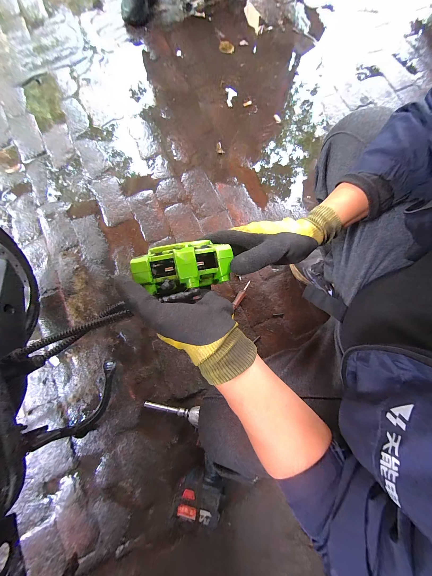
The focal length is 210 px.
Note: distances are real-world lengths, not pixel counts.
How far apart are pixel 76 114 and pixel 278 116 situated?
77.6cm

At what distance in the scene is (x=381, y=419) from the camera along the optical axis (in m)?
0.176

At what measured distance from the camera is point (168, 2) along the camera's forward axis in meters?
0.937

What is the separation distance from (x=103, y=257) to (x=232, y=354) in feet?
2.105

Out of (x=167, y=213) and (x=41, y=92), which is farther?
(x=41, y=92)

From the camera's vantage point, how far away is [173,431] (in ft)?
2.014

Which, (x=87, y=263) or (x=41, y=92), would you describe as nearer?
(x=87, y=263)

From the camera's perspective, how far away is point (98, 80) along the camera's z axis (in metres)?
0.859

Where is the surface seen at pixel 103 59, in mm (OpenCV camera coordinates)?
(-467, -950, 877)

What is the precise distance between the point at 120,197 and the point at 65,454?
803 millimetres

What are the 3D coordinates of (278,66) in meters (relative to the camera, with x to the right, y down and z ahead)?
(0.257, -0.909, 0.863)

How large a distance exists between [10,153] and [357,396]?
1228 millimetres

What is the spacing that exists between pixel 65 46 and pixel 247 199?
1038 mm

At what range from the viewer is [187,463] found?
0.583 m

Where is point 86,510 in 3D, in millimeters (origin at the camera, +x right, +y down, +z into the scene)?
(-342, 589, 556)

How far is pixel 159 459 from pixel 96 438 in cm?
18.6

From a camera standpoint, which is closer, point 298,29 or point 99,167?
point 99,167

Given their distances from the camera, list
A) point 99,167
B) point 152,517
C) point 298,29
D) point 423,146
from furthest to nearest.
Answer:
1. point 298,29
2. point 99,167
3. point 152,517
4. point 423,146

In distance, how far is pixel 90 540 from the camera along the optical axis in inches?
21.21

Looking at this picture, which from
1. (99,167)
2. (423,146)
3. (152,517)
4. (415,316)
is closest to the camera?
(415,316)

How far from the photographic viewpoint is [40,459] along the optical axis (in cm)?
58.3

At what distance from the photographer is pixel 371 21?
88.8cm

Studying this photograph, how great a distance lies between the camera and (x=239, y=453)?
26.0 centimetres
